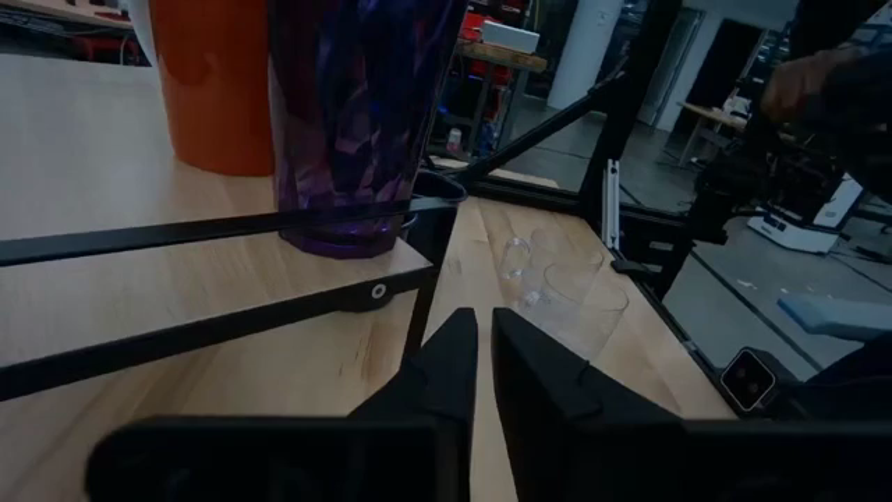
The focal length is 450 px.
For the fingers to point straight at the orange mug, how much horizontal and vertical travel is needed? Shift it 5.1 in to the left and 3.3 in up.
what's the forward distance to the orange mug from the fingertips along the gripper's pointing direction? Roughly 5.8 in ahead of the tips.
